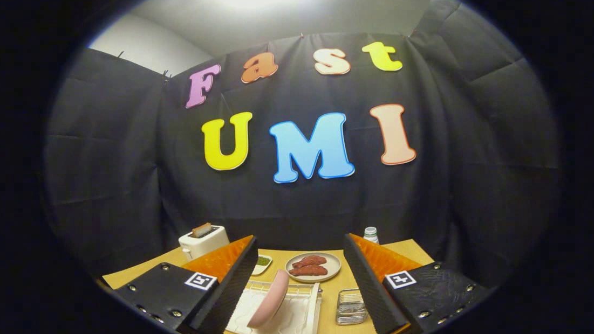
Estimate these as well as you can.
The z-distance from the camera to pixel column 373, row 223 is 664 millimetres.
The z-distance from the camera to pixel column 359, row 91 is 705 millimetres.
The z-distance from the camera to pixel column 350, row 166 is 699 millimetres.
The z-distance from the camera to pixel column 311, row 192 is 728 millimetres.
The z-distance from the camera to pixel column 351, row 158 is 701 millimetres.
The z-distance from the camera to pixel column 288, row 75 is 775 millimetres.
